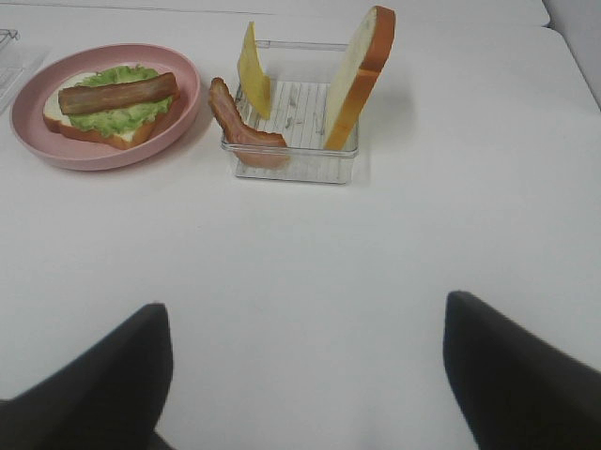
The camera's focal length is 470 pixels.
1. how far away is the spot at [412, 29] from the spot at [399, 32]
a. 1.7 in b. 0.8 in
b
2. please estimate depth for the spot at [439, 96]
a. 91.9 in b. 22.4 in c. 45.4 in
b
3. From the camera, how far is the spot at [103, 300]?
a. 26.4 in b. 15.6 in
b
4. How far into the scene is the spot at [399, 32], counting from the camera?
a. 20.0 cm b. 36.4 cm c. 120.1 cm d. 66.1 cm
d
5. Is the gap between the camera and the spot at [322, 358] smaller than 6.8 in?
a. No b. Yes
a
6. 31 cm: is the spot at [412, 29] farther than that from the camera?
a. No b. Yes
b
